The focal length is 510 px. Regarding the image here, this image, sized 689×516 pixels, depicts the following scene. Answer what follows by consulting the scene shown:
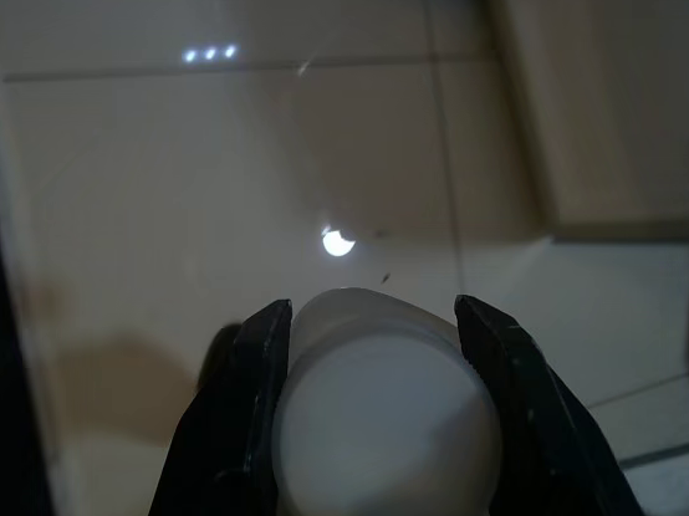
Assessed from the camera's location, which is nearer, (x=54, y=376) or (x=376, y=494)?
(x=376, y=494)

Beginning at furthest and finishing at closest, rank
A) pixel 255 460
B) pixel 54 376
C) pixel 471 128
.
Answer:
pixel 471 128 → pixel 54 376 → pixel 255 460

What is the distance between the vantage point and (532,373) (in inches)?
3.00

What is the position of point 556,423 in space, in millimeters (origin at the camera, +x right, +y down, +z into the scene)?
(29, 23, 68)

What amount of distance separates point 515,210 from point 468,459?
2.586 feet

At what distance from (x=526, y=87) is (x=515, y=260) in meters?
0.264

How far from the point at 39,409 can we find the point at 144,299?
172mm

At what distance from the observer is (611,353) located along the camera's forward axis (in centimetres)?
83.9

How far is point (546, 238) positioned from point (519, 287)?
0.094 meters

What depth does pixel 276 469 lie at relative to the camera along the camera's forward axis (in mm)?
73

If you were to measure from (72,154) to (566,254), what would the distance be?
29.15 inches

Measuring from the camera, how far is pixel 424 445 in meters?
0.073

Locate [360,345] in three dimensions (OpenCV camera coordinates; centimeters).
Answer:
(0.2, 1.3, 7.6)

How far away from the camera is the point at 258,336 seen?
8.6 cm

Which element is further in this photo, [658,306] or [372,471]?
[658,306]

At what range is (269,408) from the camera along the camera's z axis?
74mm

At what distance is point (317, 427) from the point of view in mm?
73

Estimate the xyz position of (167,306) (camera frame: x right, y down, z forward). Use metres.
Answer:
(-0.221, 0.060, 0.626)

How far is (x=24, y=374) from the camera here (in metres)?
0.574

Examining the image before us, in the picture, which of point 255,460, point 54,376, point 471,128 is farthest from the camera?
point 471,128

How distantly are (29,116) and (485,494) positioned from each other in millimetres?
653

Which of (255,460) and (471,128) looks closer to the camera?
(255,460)

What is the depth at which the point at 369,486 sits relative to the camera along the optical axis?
72mm
